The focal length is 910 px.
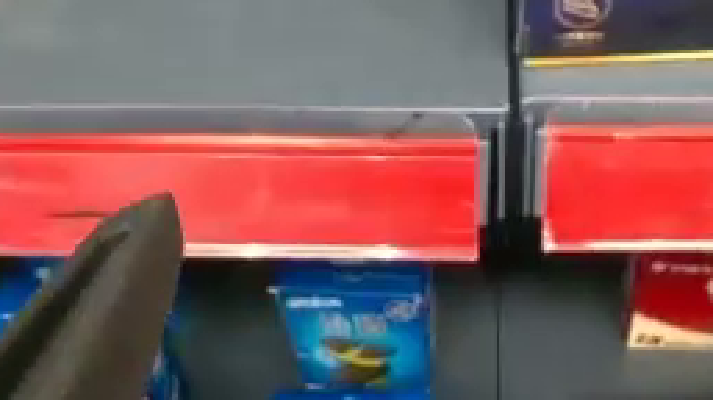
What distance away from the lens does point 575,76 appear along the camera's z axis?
285 millimetres

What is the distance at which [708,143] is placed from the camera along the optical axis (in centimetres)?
27.3

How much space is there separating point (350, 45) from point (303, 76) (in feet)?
0.067

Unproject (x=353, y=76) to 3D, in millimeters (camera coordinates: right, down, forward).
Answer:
(1, -39, 293)

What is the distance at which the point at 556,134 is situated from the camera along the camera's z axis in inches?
10.78

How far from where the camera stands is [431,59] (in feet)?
0.969

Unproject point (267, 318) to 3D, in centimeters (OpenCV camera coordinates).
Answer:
(-6.3, 8.8, 68.6)

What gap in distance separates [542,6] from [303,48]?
8.0cm

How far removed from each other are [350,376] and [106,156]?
0.344 m

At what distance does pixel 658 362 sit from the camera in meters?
0.624

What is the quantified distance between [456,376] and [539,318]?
0.257 feet

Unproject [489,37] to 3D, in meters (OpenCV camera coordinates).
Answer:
(0.045, -0.054, 0.300)

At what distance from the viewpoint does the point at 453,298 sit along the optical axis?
26.95 inches

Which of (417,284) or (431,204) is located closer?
(431,204)

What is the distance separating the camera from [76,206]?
299mm

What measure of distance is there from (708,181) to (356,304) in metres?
0.306

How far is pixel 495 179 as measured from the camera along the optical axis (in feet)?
0.931

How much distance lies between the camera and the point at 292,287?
554 mm

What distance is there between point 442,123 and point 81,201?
0.116 metres
